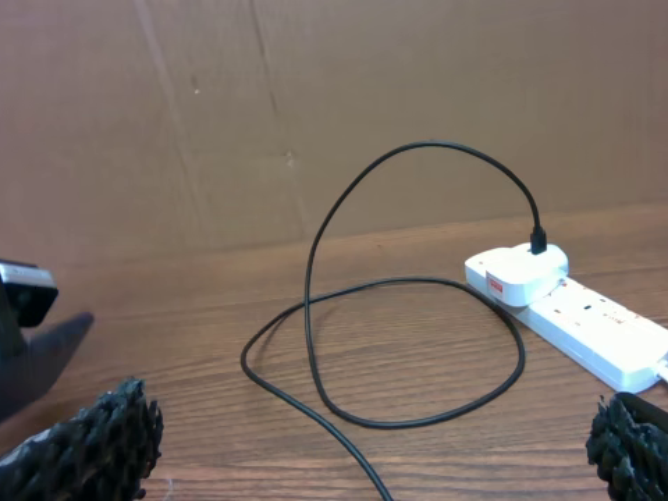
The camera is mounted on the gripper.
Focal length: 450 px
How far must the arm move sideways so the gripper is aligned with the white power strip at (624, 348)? 0.169 meters to the right.
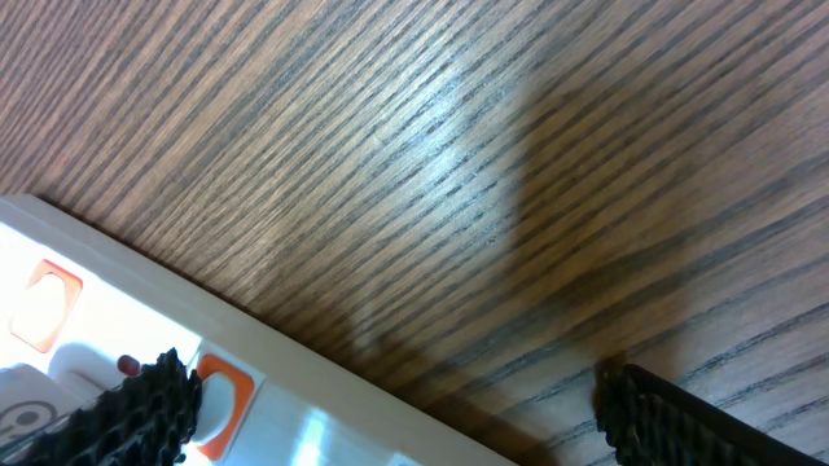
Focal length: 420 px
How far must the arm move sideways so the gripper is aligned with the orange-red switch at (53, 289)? 0.094 meters to the left.
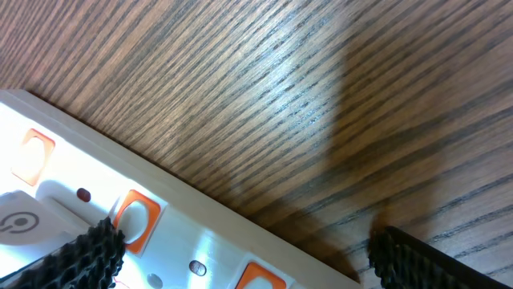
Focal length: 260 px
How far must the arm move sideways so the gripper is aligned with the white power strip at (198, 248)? 0.020 meters to the left.
